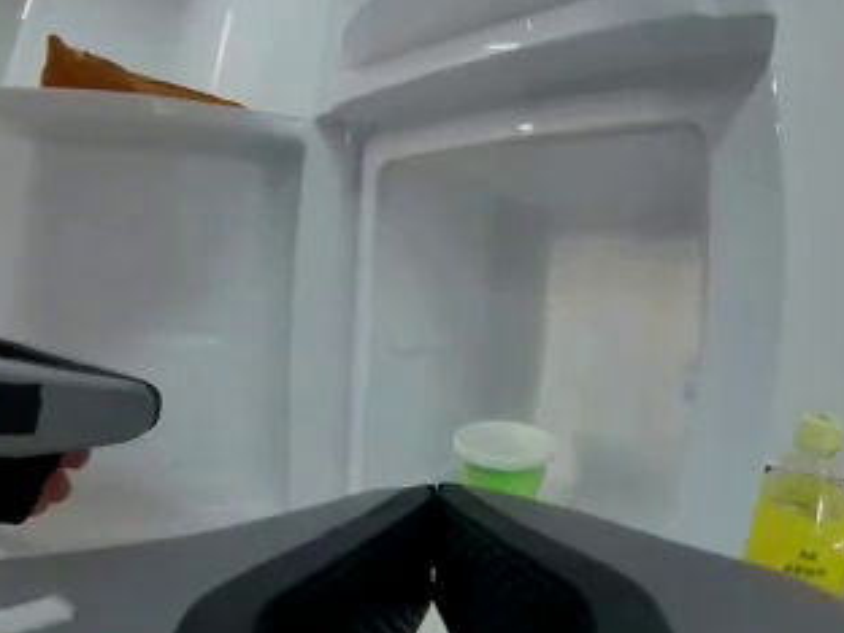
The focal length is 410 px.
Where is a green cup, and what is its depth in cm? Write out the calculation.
Pixel: (504, 455)
Endpoints: (458, 459), (550, 459)
Span in pixels = 550 - 458 = 92 px
Real span ~ 6.5 cm
Distance from the camera = focal length * real span / span in pixels = 410 * 6.5 / 92 = 29.0 cm
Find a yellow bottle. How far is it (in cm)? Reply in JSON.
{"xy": [785, 539], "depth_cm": 17.4}
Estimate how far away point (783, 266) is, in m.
0.16
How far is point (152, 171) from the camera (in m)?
0.27
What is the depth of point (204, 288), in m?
0.29
